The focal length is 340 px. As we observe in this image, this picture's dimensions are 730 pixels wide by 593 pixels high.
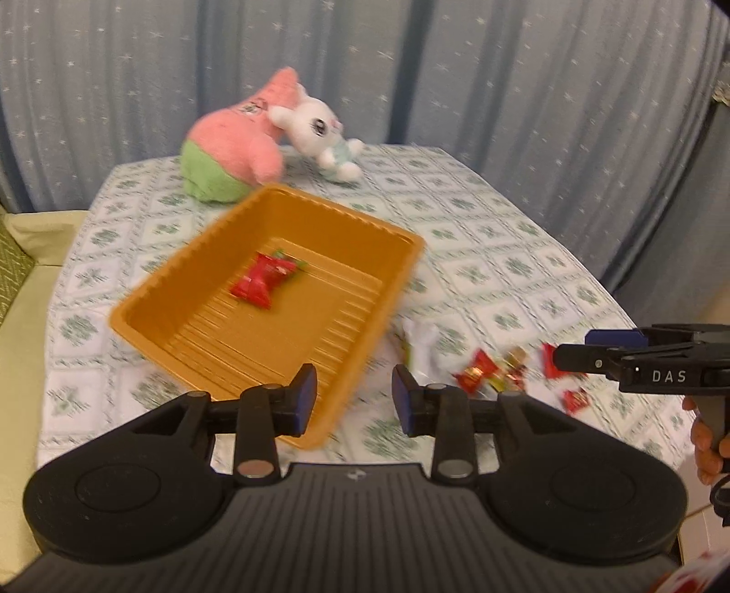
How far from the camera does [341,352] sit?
334 mm

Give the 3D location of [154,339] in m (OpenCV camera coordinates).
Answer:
(-0.194, 0.049, 0.283)

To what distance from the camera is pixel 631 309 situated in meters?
1.044

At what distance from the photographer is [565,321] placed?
41.8cm

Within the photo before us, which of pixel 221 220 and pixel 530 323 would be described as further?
pixel 530 323

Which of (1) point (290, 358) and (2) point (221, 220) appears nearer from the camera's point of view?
(1) point (290, 358)

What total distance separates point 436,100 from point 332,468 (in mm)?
908

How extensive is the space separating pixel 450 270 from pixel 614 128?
1032mm

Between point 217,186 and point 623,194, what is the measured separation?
134.6 cm

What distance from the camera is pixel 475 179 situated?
27.47 inches

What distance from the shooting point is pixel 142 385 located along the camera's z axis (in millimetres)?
265

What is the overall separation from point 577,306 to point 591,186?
0.890m

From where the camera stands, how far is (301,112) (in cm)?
48.3

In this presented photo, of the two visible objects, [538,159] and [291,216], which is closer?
[291,216]

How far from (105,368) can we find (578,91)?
1.168m

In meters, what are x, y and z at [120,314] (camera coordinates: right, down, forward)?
(-0.204, 0.023, 0.243)

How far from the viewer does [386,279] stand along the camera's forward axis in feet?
1.345

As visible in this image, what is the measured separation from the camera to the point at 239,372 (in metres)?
0.298

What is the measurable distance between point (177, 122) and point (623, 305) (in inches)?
66.50

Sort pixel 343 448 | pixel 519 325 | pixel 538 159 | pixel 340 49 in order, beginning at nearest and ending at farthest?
1. pixel 343 448
2. pixel 519 325
3. pixel 340 49
4. pixel 538 159

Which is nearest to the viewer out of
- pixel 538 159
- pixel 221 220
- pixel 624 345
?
pixel 624 345

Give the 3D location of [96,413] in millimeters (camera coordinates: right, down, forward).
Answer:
(-239, 116, 230)

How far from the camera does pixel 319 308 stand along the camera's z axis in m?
0.370
